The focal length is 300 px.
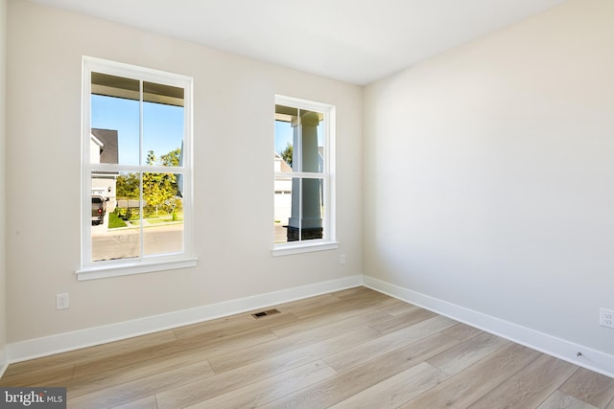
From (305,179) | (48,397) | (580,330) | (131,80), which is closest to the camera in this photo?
(48,397)

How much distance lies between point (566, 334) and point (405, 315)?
122cm

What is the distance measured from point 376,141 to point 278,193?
4.54 ft

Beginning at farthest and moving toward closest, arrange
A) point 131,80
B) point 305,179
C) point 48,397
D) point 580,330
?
point 305,179 → point 131,80 → point 580,330 → point 48,397

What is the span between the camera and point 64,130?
7.51 ft

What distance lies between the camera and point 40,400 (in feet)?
5.74

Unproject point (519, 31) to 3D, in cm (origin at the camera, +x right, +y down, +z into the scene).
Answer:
(170, -139, 242)

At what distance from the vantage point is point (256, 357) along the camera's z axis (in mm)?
2225

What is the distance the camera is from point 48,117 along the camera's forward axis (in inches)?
88.1

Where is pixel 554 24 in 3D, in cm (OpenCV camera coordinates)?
(182, -133, 223)

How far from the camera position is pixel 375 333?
2.60 metres

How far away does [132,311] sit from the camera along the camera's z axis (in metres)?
2.54

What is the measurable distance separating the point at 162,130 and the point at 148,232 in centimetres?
93

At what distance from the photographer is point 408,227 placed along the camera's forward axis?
337 cm

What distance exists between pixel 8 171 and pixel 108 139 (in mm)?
679

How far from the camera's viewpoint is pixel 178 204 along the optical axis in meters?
2.82

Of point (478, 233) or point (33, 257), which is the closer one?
point (33, 257)

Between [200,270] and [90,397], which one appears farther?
[200,270]

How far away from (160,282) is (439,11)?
317 centimetres

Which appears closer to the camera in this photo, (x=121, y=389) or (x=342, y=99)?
(x=121, y=389)

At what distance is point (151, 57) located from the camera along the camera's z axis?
2.60 m

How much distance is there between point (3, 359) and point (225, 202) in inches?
74.4

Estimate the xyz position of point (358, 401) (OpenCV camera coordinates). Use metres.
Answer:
(0.30, 1.14, 1.75)
